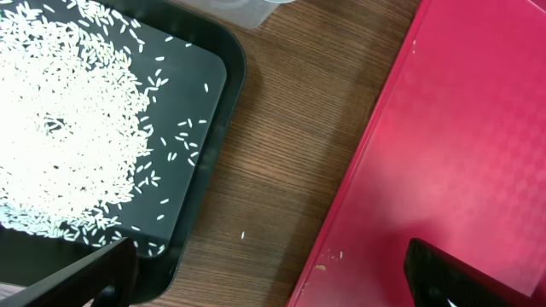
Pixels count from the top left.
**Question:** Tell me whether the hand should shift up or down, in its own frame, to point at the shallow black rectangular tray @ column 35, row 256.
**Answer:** down

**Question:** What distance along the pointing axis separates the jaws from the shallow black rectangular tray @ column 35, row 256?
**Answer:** approx. 0.066m

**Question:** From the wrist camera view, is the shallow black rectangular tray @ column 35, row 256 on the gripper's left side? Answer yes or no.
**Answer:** yes

